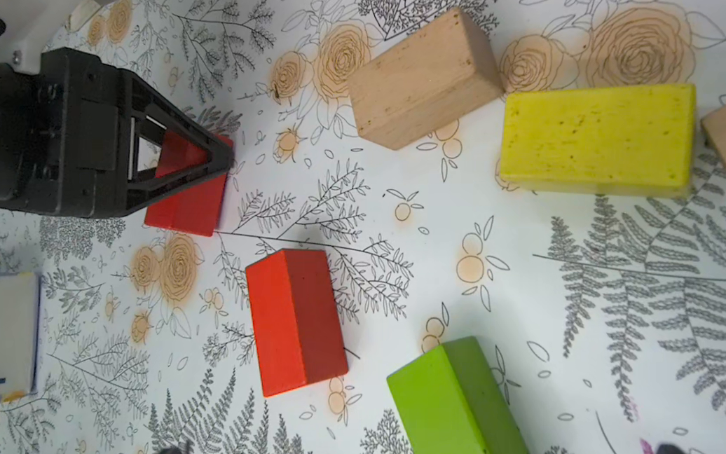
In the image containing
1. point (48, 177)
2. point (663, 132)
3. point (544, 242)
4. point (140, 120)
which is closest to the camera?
point (663, 132)

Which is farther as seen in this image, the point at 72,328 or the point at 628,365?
the point at 72,328

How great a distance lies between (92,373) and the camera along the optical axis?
0.386m

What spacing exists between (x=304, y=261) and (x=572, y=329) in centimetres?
12.8

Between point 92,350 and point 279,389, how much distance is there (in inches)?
9.32

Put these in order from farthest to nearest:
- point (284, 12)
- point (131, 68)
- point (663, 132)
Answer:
1. point (131, 68)
2. point (284, 12)
3. point (663, 132)

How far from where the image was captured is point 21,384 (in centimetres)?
43.3

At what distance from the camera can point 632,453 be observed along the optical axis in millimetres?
158

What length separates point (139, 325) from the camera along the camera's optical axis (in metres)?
0.355

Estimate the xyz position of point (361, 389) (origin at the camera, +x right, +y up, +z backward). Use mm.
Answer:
(1, -73, -233)

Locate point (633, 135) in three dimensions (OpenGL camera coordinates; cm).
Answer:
(8.6, 2.7, -13.9)

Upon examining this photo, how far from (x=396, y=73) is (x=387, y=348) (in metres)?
0.118

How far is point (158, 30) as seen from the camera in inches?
14.91

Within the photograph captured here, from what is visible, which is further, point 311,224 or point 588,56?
point 311,224

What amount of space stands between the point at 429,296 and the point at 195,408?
17.9 cm

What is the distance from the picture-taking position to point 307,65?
27.4 cm

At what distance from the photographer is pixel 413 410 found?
0.180 metres

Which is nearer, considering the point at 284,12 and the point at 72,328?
the point at 284,12

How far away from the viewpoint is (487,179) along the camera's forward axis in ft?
0.658

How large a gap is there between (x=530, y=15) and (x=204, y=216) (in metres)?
0.216

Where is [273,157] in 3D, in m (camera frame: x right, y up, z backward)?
(-0.051, 0.039, -0.285)

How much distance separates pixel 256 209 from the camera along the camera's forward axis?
290 mm

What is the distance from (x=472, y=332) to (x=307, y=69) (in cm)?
16.8
